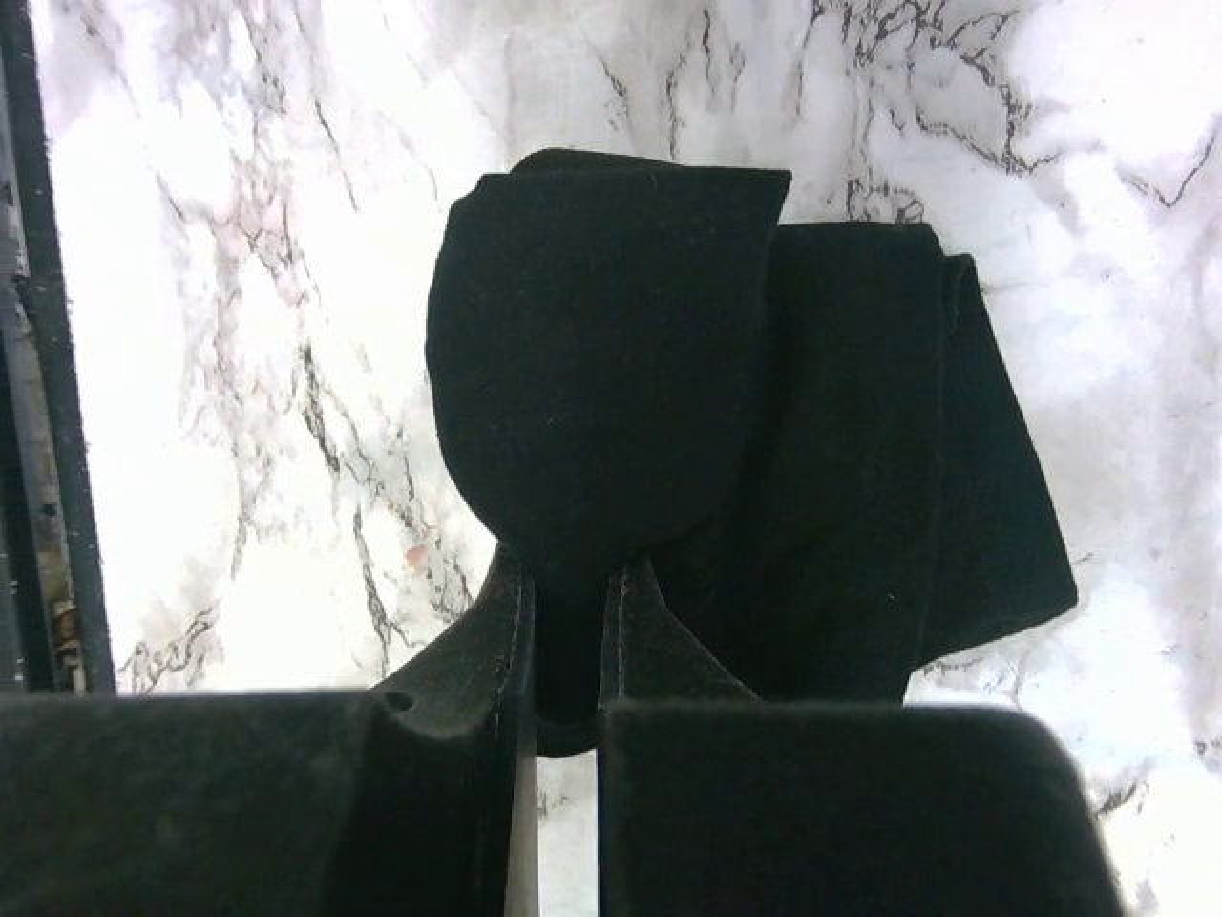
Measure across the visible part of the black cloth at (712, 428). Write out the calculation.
Physical span ≈ 9.8 cm
Edges: (471, 508), (991, 336)
Span in pixels = √((991 − 471)² + (508 − 336)²) = 548 px
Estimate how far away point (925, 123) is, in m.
0.147
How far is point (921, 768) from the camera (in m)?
0.032
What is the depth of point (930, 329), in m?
0.130
